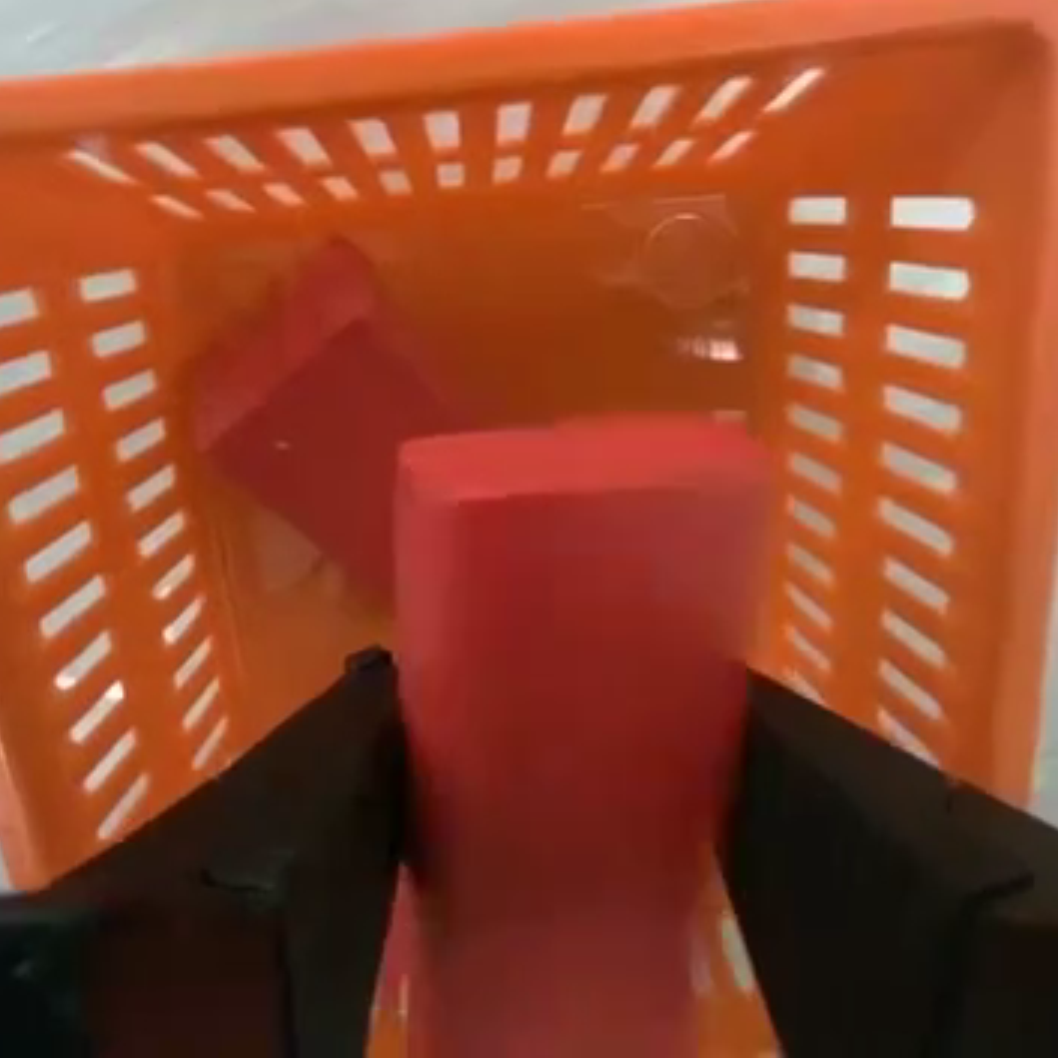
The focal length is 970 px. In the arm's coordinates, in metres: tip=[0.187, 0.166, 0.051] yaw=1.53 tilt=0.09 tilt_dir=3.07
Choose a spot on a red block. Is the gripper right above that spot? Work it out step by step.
Red block: pixel (579, 669)
Where the gripper would land: (556, 696)
Offset right in the picture ~ -0.002 m
Offset up in the picture ~ 0.015 m
Picture right, in the arm's axes = (cos(yaw), sin(yaw)) = (cos(1.53), sin(1.53)) = (0.041, 0.999)
Picture up, in the arm's axes = (-sin(yaw), cos(yaw)) = (-0.999, 0.041)
Move = offset right * picture right + offset up * picture up = -0.002 * (0.041, 0.999) + 0.015 * (-0.999, 0.041) = (-0.015, -0.001) m
Target = tip + move = (0.187, 0.166) + (-0.015, -0.001) = (0.172, 0.165) m
Distance to move = sqrt((-0.015)**2 + (-0.001)**2) = 0.015 m
Lined up (within 0.02 m)? 0.015 < 0.02, so yes
